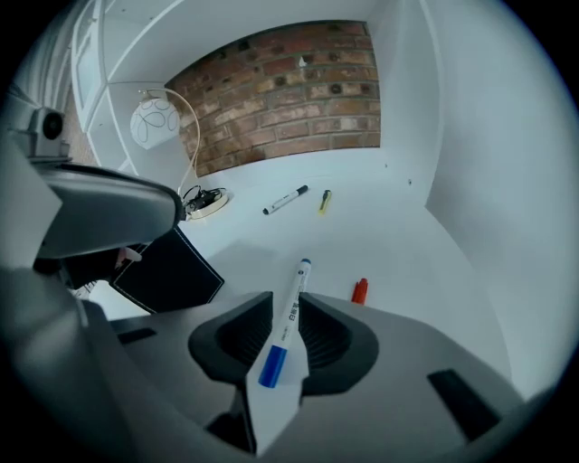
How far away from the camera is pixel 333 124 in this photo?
1.293ft

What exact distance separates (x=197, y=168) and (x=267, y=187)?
40.6 centimetres

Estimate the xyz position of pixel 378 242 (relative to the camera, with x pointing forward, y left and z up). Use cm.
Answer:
(19.0, -14.2, -2.6)

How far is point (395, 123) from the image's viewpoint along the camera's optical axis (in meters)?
0.25

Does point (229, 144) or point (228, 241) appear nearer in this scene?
point (228, 241)

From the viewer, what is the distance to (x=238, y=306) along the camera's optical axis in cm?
7.5

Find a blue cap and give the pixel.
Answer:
(272, 367)

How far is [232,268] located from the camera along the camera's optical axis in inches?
8.15

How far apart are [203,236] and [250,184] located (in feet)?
0.90

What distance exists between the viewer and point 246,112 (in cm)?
39.7

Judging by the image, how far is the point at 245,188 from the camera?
0.48 m

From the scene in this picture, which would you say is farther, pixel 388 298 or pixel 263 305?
pixel 388 298

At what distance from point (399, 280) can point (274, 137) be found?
0.54 m

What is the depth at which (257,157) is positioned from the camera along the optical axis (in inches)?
19.97

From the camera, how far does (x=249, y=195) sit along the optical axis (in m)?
0.42

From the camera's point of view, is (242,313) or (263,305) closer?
(242,313)

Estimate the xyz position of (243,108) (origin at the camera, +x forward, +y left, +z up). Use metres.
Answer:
(0.386, 0.157, 0.424)

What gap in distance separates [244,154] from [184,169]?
0.24 m
